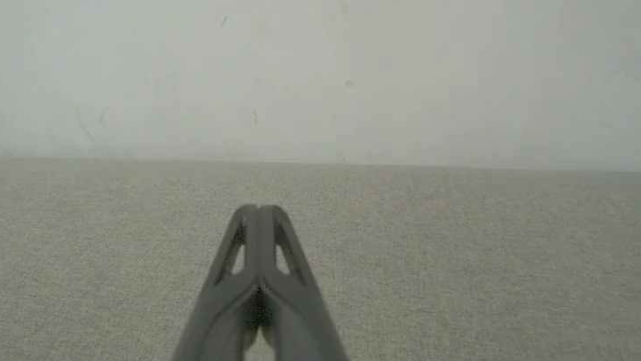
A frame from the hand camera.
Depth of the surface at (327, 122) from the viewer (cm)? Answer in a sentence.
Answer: Along the camera's viewing axis, the surface at (327, 122) is 58.2 centimeters out.
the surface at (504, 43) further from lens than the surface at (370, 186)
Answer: yes
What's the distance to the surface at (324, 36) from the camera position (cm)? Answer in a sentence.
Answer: The estimated depth of the surface at (324, 36) from the camera is 51.7 centimeters.
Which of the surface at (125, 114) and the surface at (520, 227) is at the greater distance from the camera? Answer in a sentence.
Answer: Of the surface at (125, 114) and the surface at (520, 227), the one with the larger depth is the surface at (125, 114).
